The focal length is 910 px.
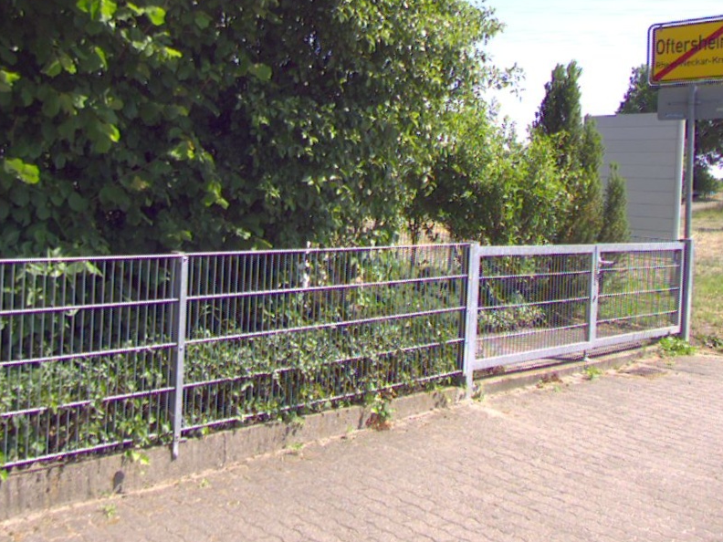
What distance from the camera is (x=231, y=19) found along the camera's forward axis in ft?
14.8

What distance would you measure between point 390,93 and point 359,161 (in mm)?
411

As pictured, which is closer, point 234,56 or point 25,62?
point 25,62

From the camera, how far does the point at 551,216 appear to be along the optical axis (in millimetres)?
9102

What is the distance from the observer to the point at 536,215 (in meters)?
8.87

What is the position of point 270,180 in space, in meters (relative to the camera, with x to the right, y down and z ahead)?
(-0.49, -0.47, 4.87)

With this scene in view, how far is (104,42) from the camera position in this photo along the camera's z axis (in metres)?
3.89

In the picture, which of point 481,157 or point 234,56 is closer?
point 234,56

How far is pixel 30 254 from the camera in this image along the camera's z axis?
3.91m

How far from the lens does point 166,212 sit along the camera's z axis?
4.86 metres

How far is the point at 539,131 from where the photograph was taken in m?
9.37

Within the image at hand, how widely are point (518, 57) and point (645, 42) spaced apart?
5433 millimetres

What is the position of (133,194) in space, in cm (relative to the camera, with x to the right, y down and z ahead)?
(-116, -37, 449)

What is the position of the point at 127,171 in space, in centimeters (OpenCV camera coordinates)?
(-119, -48, 449)

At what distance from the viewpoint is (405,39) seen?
505 centimetres

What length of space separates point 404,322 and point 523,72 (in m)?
1.89

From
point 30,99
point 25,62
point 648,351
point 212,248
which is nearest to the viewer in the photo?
point 30,99

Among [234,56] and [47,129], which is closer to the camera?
[47,129]

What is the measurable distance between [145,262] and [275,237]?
2.52 ft

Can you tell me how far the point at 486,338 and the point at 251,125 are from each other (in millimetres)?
3910

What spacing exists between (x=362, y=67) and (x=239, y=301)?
1.48 meters

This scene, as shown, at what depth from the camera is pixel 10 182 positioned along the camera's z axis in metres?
3.58

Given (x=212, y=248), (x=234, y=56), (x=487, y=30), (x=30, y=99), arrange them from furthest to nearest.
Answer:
(x=487, y=30) → (x=212, y=248) → (x=234, y=56) → (x=30, y=99)
